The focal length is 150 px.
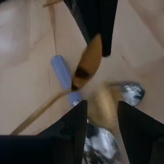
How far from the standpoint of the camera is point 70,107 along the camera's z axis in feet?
0.56

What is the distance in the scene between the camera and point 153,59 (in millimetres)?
168

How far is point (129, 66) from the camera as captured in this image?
0.568 feet

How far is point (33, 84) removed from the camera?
20.8 cm

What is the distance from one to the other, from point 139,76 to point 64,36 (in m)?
0.14

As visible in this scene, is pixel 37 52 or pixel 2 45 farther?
pixel 2 45

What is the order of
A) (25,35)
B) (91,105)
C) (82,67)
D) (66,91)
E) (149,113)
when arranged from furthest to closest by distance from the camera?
(25,35) → (66,91) → (91,105) → (149,113) → (82,67)

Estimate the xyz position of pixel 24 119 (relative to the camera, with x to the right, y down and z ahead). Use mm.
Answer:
(-69, 45, 181)

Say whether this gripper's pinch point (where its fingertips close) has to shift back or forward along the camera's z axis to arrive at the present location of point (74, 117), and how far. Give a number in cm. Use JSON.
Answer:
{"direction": "back", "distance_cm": 3.2}

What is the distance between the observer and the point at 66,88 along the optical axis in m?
0.18

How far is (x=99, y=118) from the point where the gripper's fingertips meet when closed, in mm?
44

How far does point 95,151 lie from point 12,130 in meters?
0.11

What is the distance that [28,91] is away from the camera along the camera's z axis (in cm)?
20.4

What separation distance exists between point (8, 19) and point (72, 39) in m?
0.20

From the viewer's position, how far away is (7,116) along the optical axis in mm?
192

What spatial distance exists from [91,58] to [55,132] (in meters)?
0.05

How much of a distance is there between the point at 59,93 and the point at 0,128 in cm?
8.4

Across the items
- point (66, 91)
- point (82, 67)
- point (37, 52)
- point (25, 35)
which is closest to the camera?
point (82, 67)

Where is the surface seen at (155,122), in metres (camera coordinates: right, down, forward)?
(0.036, 0.020, 0.069)

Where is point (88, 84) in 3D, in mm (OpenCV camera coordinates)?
(8, 4, 178)

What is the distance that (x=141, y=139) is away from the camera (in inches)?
2.68

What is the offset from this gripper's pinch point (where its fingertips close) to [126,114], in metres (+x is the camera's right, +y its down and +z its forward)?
(0.009, -0.001, -0.023)

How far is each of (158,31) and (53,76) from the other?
152 millimetres

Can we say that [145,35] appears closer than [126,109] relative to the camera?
No

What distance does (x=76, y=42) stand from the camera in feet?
0.74

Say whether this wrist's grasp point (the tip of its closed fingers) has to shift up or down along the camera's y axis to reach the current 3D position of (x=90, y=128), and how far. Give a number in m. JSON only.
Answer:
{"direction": "down", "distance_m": 0.024}
